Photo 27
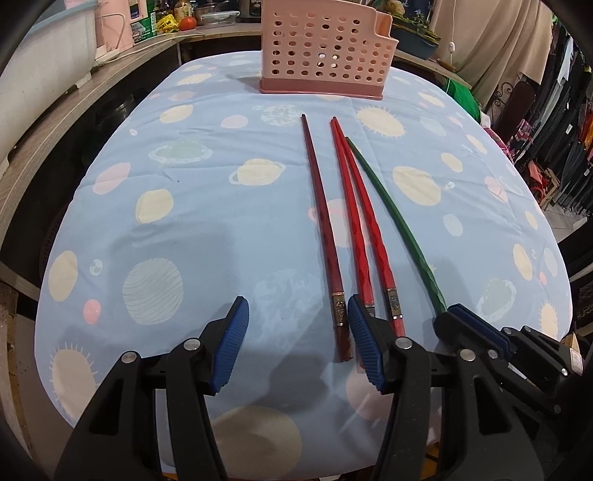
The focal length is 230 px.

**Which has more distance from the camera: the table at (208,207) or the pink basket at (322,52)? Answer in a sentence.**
It would be the pink basket.

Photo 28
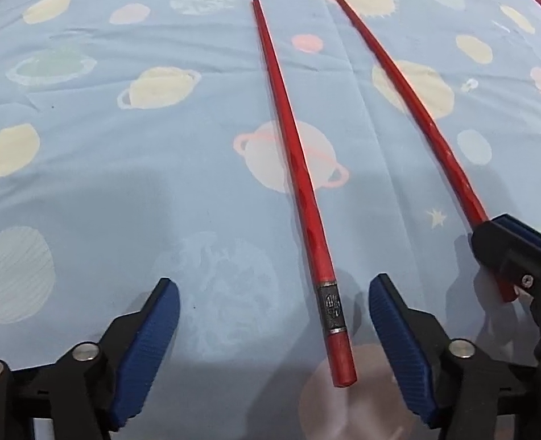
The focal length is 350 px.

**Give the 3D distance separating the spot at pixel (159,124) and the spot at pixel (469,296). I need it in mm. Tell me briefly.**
Best guess: 166 millimetres.

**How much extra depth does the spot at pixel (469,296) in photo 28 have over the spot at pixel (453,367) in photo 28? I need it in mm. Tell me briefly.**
Roughly 64 millimetres.

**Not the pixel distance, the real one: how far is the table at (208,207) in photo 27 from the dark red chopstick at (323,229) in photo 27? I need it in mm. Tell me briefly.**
About 85 millimetres.

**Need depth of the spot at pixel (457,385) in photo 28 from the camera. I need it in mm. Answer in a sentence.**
The depth is 66 millimetres.

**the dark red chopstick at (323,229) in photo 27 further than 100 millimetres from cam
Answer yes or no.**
Yes

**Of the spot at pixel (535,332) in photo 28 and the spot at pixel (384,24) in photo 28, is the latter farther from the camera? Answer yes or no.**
Yes

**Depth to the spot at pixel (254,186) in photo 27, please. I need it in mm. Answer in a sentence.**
It's 172 millimetres away.

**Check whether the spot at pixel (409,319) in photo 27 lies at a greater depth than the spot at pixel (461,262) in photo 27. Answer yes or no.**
No

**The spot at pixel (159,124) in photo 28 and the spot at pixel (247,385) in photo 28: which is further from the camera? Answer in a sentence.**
The more distant is the spot at pixel (159,124) in photo 28.

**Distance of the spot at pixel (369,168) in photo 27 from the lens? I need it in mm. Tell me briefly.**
191 millimetres, roughly.

